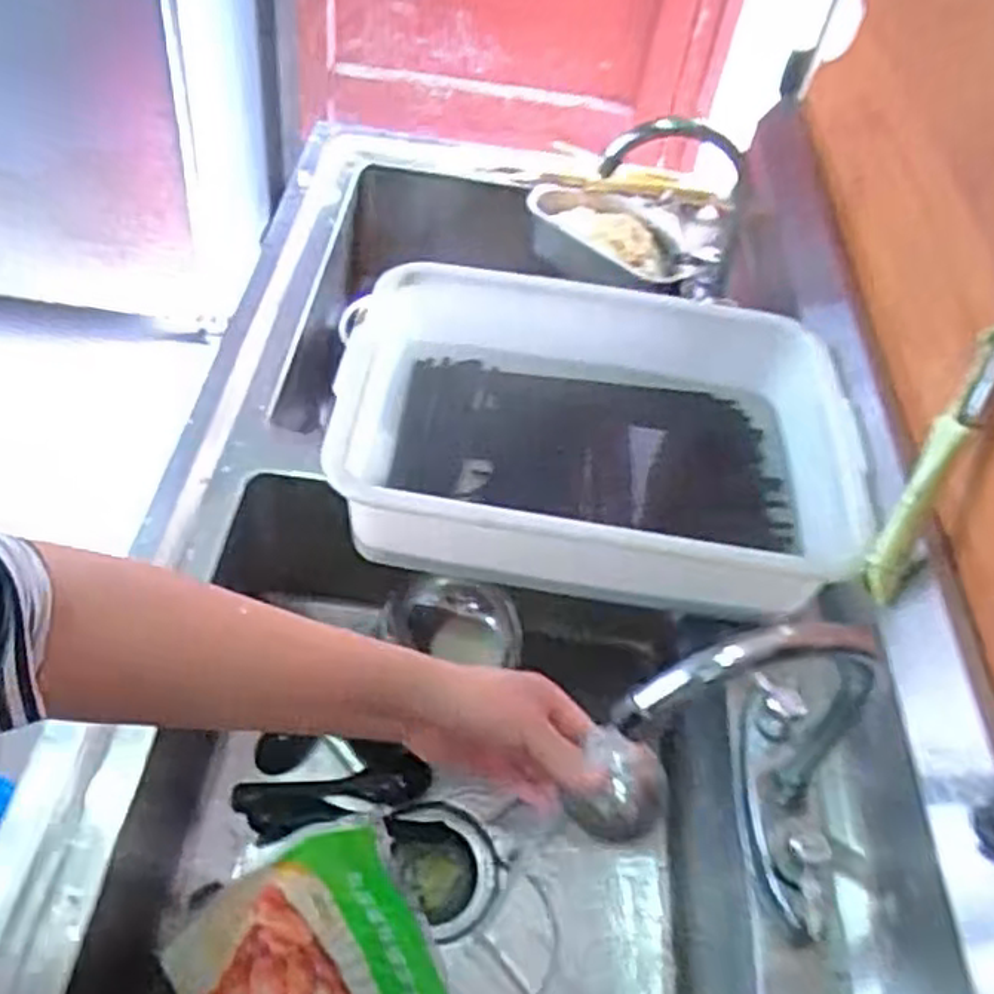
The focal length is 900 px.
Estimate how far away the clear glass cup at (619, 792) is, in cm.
52.1
